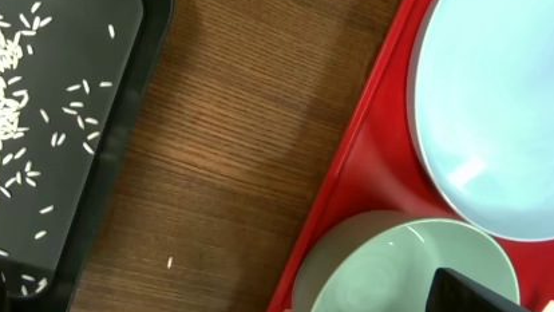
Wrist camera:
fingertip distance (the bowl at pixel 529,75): 0.243 metres
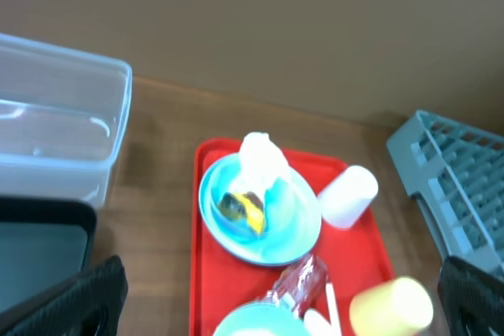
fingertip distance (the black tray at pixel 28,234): 0.364 metres
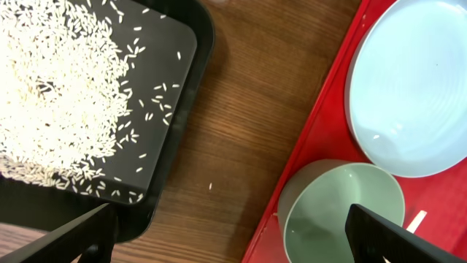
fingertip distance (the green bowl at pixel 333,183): 0.185 metres
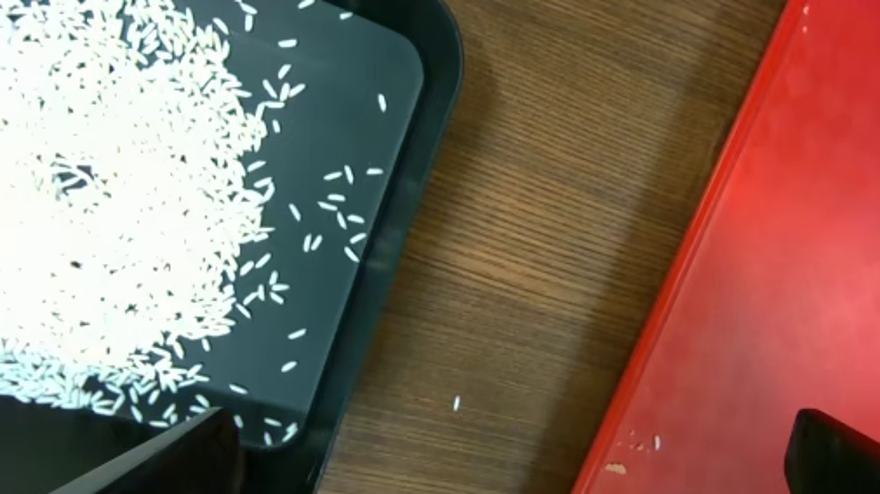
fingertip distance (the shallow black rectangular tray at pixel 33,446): 0.189 metres
